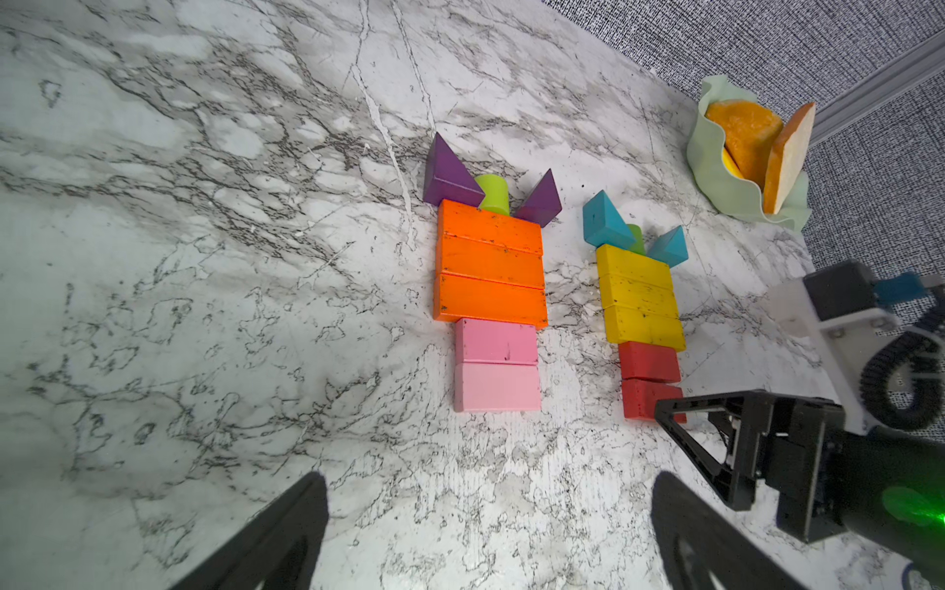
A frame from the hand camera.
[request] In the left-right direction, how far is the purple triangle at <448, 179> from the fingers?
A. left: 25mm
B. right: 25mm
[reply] A
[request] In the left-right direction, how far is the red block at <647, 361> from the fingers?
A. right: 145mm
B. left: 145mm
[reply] A
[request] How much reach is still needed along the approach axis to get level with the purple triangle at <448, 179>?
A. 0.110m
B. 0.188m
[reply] B
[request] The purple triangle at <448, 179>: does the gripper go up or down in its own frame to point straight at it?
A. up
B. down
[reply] A
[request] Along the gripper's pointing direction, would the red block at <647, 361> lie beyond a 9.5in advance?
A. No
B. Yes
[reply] A
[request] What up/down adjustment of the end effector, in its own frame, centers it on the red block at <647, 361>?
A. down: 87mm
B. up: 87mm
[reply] A
